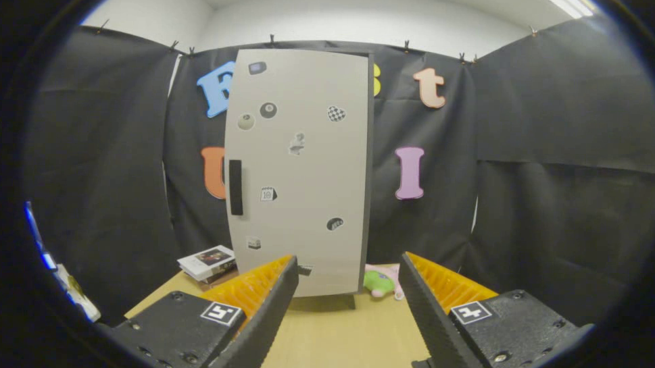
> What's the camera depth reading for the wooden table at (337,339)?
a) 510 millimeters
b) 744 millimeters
a) 510 millimeters
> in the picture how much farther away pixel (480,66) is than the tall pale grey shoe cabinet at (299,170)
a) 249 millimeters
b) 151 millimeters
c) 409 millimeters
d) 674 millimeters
c) 409 millimeters
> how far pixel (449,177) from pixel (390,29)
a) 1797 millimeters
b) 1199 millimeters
b) 1199 millimeters
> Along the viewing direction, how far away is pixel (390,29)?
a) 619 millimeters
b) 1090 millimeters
b) 1090 millimeters
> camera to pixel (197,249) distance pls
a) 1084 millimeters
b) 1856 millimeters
a) 1084 millimeters
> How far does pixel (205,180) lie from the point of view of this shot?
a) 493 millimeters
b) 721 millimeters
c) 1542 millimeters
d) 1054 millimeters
d) 1054 millimeters
